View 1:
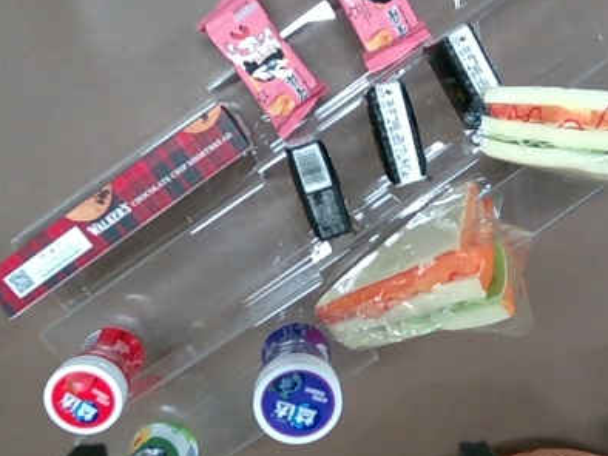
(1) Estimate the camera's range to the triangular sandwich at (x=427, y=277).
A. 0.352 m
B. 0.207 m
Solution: A.
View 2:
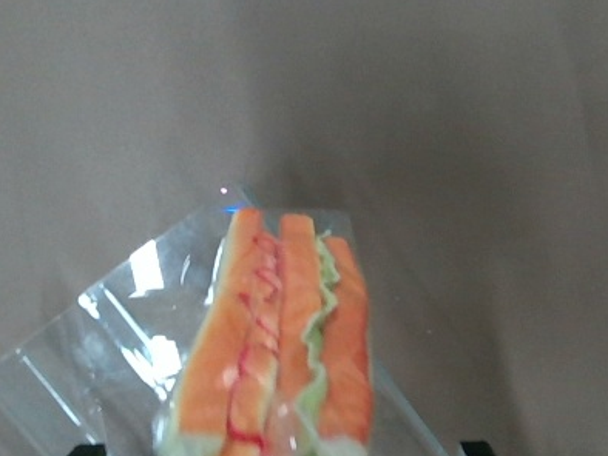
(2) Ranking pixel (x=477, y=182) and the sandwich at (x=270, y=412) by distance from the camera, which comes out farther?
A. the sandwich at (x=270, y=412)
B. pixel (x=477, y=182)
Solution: B.
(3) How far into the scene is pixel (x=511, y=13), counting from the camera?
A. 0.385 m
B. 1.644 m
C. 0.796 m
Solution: A.
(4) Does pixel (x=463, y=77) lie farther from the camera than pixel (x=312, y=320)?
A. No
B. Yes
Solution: B.
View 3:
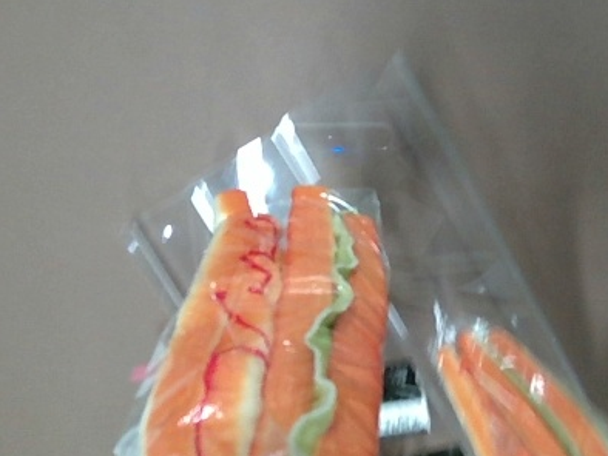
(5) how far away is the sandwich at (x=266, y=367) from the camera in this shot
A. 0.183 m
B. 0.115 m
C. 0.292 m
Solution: B.
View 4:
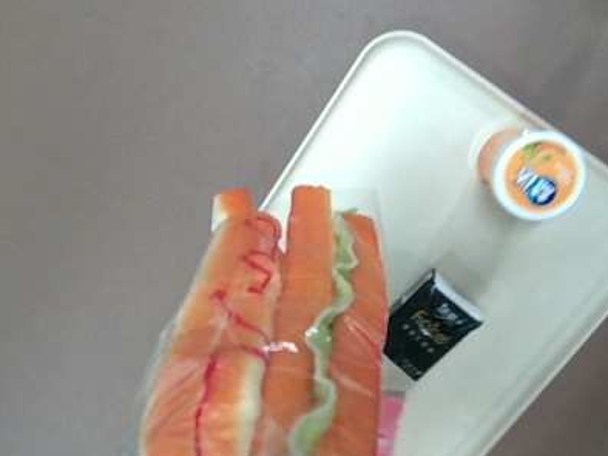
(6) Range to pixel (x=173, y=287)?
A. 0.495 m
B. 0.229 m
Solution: A.
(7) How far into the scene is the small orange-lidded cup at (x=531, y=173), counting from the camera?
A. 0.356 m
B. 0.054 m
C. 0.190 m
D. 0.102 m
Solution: A.
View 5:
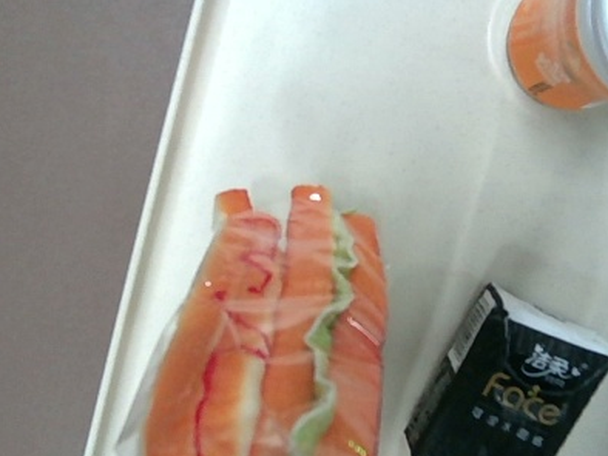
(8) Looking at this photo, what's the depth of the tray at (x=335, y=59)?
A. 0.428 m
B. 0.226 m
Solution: B.
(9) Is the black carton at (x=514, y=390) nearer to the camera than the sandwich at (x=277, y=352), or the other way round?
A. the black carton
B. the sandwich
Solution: B.
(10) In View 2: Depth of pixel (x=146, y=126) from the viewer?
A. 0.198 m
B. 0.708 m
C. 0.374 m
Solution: C.
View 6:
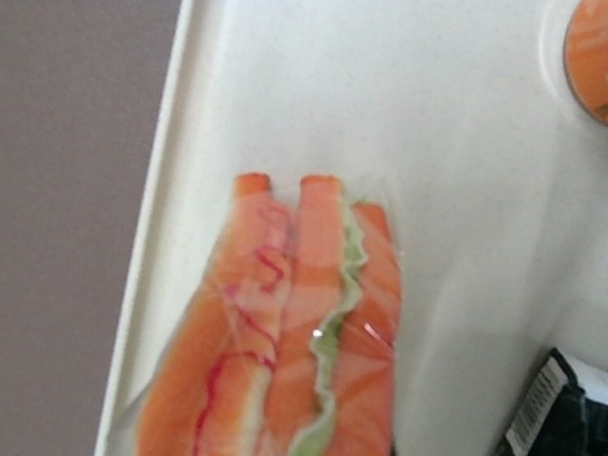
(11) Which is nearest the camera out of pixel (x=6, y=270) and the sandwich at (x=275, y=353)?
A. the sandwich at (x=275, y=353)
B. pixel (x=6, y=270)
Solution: A.
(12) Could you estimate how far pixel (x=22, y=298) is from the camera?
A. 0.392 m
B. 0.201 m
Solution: B.
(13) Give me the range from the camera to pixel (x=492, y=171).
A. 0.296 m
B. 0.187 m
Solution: B.
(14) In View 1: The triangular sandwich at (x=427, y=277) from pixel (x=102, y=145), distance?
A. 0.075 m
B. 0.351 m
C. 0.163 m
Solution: B.
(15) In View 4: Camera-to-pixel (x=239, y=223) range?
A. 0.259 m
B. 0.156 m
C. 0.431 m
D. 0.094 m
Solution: B.
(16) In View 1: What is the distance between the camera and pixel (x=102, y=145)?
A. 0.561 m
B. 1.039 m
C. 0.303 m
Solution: A.
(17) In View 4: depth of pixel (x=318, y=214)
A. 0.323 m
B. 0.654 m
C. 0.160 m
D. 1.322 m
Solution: C.
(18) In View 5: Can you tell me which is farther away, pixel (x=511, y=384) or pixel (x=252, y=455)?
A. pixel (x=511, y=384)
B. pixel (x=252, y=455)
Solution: A.
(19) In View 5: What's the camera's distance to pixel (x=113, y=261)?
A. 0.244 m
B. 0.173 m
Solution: A.
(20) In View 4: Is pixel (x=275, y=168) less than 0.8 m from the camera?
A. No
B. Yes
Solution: B.
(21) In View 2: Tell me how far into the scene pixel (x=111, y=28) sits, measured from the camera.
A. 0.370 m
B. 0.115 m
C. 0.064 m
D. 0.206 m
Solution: A.
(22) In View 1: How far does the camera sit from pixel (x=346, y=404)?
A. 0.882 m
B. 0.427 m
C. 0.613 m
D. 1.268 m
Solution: C.
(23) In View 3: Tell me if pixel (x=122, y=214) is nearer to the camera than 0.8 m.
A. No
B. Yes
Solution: B.
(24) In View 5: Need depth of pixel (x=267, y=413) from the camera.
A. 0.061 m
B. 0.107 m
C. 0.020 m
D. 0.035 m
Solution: B.
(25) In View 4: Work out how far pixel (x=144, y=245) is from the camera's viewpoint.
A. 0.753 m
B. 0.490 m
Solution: B.
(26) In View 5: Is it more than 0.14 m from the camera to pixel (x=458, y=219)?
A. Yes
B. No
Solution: A.
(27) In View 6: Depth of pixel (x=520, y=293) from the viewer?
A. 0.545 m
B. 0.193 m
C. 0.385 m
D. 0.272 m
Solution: B.
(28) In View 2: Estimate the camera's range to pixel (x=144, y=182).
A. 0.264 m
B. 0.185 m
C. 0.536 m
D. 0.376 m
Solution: D.
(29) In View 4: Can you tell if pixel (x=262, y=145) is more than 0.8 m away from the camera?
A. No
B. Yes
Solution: A.
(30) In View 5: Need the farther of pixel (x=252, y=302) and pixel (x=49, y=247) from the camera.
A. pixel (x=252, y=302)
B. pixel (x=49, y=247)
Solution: B.
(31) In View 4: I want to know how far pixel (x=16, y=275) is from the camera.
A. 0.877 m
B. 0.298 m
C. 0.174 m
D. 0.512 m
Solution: D.
